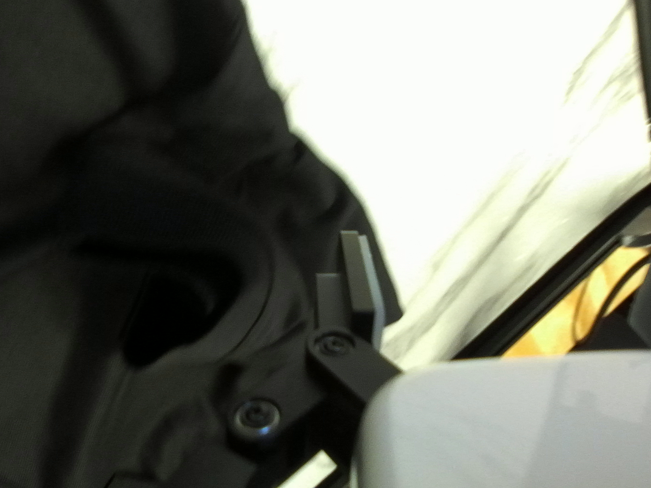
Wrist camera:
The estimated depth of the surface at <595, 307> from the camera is 45.8 centimetres.
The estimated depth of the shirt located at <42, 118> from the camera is 15.5 centimetres.
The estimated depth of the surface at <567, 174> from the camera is 32.3 centimetres.
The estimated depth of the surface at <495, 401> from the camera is 7.2 centimetres.
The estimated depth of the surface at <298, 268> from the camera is 23.0 centimetres.
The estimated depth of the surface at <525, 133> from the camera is 28.4 centimetres.
